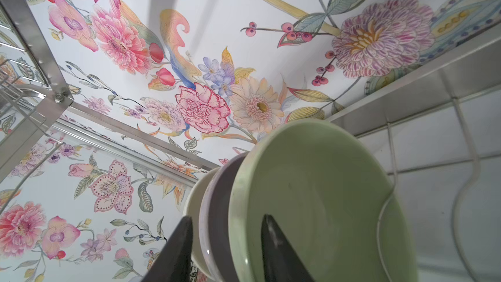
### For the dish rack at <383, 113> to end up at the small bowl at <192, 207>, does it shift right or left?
left

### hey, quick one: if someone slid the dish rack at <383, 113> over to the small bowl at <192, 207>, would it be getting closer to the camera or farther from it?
farther

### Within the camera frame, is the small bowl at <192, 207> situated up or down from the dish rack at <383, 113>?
down

